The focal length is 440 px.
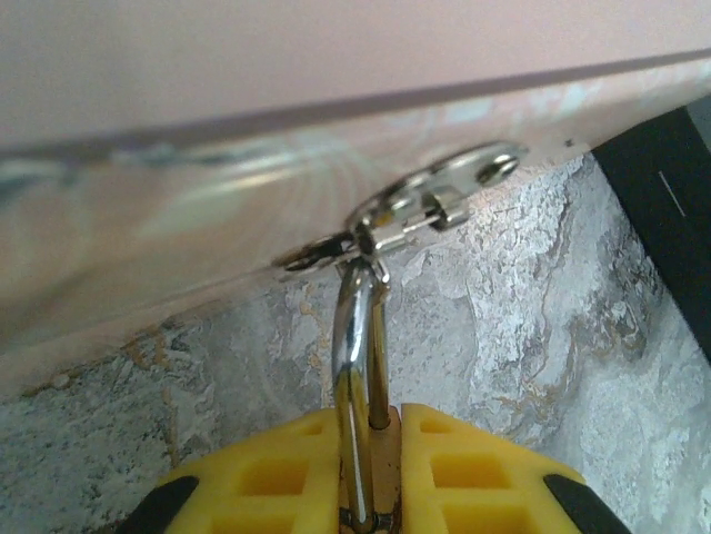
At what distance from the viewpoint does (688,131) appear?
170 mm

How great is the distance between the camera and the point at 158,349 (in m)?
0.096

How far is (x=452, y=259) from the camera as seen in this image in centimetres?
14.6

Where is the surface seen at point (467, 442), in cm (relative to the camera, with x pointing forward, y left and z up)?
(7.3, -1.9, -2.9)

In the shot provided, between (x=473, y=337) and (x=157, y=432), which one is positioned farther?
(x=473, y=337)

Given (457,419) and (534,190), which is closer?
(457,419)

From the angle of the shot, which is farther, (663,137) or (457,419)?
(663,137)

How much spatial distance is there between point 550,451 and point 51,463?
0.139 meters

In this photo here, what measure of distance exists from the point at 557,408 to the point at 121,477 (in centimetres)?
13.4

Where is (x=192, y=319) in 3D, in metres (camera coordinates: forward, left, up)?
(0.101, 0.037, -0.012)

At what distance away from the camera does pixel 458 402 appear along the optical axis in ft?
0.428

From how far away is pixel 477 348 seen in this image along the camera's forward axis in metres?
0.139

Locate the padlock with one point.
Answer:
(356, 333)

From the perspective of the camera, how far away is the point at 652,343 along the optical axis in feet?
0.615

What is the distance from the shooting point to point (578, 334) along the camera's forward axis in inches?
6.52

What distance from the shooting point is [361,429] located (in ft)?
0.206

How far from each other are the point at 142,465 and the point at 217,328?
0.104 feet

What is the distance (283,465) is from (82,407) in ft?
0.150
